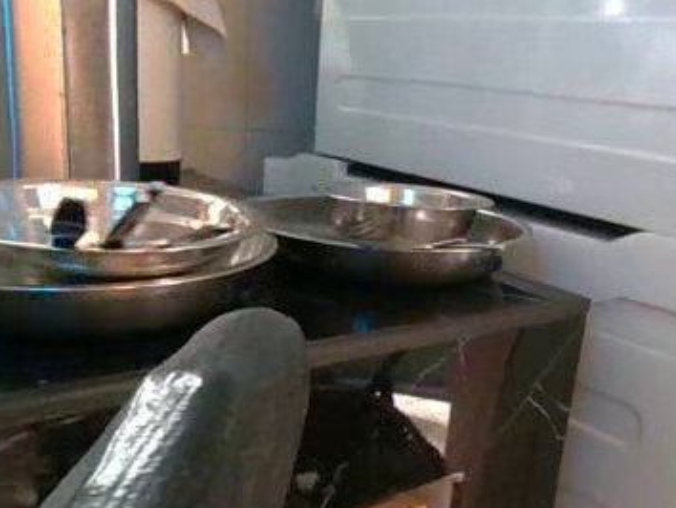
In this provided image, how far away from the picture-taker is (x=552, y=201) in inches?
20.92

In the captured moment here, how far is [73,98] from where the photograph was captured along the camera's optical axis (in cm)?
55.1

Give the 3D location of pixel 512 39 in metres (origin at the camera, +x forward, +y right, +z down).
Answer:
(0.555, 0.126, -0.155)

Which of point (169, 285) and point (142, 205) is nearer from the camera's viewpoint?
point (169, 285)

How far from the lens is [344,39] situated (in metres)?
0.717

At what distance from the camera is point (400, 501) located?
1.351 feet

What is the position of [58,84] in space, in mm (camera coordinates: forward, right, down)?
(545, -188, -113)

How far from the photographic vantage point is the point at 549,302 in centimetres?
42.6

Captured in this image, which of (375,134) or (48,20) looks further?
(375,134)

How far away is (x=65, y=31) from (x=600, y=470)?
1.529ft

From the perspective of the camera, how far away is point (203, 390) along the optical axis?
69mm

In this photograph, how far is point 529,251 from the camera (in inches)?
21.23

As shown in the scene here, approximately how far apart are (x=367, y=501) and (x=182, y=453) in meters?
0.351

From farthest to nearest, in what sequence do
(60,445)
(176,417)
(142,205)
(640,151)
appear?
(640,151), (142,205), (60,445), (176,417)

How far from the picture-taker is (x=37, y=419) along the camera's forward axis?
0.904 ft

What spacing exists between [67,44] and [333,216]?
0.211 meters

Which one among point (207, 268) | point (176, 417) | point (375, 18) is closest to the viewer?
point (176, 417)

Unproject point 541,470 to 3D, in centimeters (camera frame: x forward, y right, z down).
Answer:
(46.3, 12.7, 13.6)

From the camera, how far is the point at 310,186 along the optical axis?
76.4 centimetres

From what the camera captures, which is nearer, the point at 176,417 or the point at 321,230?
the point at 176,417

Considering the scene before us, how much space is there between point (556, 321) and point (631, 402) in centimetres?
9.8

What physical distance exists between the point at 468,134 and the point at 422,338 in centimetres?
25.9

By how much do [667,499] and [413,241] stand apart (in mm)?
231
